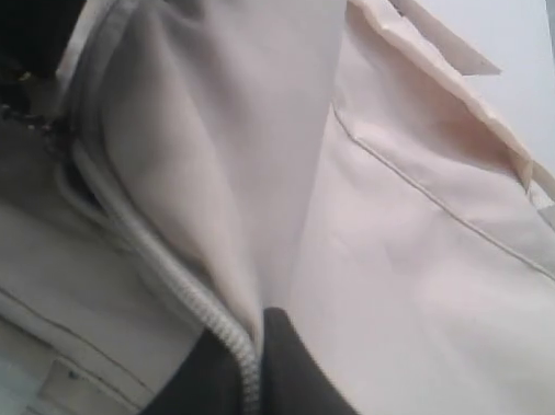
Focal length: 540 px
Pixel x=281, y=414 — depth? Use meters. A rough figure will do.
0.08 meters
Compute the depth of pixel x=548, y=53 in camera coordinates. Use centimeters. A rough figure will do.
61 centimeters
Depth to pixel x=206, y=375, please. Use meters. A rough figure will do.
0.09 meters
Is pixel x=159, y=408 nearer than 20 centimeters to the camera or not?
yes
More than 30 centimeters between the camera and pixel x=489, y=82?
yes
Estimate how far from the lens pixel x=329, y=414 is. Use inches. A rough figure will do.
3 inches
